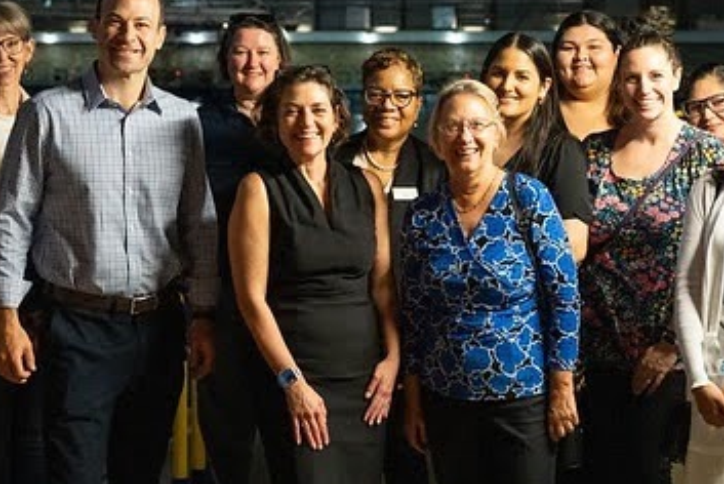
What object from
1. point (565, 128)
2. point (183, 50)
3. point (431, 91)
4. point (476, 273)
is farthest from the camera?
point (183, 50)

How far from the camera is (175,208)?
383 cm

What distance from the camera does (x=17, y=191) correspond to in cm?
367

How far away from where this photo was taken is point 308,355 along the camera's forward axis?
3.68 meters

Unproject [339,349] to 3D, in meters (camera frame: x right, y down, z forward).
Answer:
(-0.06, 0.29, 3.69)

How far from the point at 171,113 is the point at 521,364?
1.22m

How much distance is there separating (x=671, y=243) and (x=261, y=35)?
157 cm

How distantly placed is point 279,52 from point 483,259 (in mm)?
1509

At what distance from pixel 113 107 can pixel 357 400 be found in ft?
3.49

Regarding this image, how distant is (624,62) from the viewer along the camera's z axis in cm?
414

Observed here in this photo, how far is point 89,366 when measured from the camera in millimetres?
3677

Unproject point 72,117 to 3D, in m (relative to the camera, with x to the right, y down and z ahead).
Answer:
(-0.80, -0.34, 3.66)

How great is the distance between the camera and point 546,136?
4051 mm

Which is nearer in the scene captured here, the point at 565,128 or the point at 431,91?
the point at 565,128

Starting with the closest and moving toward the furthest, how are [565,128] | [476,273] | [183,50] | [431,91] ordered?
[476,273], [565,128], [431,91], [183,50]

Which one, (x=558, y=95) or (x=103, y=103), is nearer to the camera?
(x=103, y=103)

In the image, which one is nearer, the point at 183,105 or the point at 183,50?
the point at 183,105

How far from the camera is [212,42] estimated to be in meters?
51.0

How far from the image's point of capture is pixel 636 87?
409cm

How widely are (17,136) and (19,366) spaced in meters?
0.63

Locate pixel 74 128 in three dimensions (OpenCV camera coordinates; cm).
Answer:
(-79, -31, 366)

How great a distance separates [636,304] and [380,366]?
862mm

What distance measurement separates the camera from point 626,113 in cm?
425
